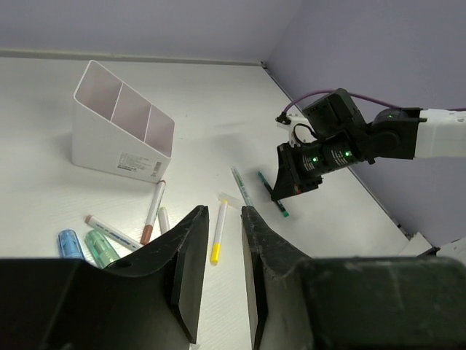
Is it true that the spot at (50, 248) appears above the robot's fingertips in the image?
no

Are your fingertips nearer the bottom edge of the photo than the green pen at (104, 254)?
no

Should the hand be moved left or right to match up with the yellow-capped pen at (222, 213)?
left

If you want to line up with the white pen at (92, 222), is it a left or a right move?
left

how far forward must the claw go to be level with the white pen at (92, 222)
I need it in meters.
about 0.124m

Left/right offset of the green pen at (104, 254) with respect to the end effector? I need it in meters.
0.168m left

